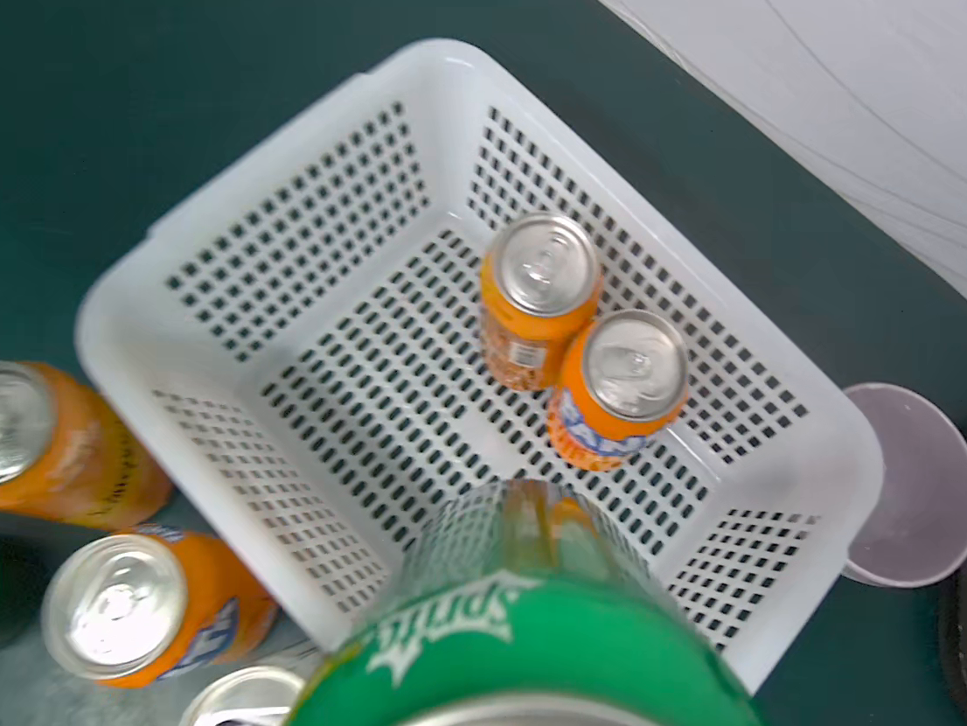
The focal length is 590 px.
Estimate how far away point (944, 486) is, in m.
0.37
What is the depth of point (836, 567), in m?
0.29
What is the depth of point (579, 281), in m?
0.30
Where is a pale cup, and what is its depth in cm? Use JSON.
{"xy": [912, 485], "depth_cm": 38.8}
